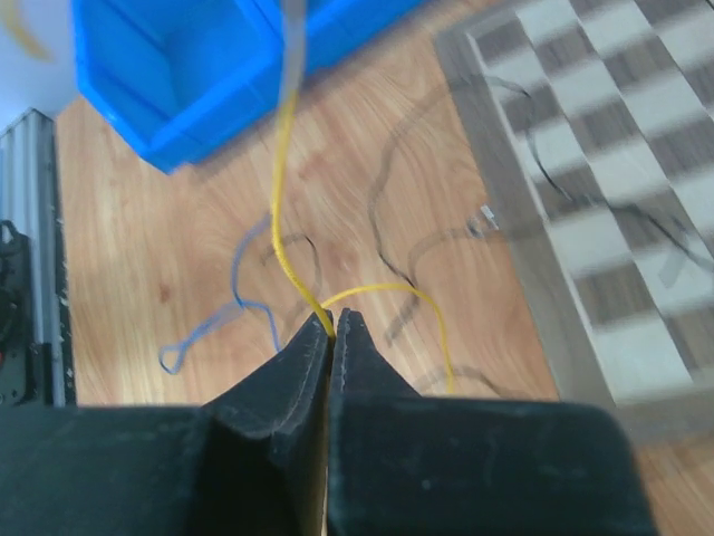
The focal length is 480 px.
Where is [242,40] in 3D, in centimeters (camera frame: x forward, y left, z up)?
(47.4, 11.5, 22.7)

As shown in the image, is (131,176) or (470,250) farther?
(131,176)

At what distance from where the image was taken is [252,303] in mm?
361

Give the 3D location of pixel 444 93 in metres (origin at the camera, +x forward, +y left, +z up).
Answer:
(0.350, -0.064, 0.128)

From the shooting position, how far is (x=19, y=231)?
0.537 m

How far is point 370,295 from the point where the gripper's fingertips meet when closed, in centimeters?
17.4

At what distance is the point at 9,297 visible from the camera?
47.5cm

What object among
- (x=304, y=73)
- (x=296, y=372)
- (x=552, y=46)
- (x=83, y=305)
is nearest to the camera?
(x=296, y=372)

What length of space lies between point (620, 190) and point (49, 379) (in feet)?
1.613

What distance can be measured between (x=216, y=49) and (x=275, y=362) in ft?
1.563

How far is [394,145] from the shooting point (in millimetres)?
355

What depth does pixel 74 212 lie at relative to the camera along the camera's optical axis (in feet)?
1.673

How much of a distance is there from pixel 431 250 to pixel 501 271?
0.048 metres

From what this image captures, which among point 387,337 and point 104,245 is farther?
point 104,245

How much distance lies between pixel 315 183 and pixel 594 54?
20.6 cm

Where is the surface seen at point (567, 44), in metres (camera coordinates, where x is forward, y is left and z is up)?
(0.292, -0.129, 0.137)

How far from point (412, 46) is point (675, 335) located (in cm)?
27.9

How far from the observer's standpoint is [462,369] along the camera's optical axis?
28.1 centimetres

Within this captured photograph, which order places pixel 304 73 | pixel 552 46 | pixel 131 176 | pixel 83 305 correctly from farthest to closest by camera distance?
pixel 131 176, pixel 83 305, pixel 304 73, pixel 552 46

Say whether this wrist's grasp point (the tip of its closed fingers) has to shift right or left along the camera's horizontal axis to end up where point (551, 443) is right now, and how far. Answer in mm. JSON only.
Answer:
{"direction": "right", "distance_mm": 21}

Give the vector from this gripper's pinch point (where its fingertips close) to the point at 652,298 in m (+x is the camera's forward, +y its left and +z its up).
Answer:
(0.080, -0.149, 0.002)

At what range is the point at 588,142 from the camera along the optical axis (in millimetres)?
267

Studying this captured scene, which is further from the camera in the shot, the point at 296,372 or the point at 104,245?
the point at 104,245

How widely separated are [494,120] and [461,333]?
5.25 inches

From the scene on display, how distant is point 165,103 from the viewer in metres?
0.463

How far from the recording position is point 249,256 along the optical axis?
38.1 centimetres

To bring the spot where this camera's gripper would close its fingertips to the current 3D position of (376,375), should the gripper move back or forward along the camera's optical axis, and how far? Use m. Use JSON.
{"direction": "back", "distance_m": 0.058}
